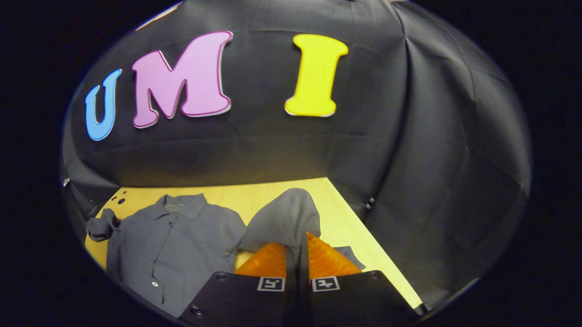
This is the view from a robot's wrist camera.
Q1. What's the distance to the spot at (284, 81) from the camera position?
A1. 39.1 centimetres from the camera.

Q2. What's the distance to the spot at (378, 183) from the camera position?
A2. 61.1 centimetres from the camera.

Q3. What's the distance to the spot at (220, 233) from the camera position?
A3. 36.0 centimetres from the camera.

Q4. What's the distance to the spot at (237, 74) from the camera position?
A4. 35.1 centimetres from the camera.

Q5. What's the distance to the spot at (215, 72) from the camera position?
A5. 32.9 centimetres from the camera.

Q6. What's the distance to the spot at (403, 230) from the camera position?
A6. 45.8 centimetres from the camera.

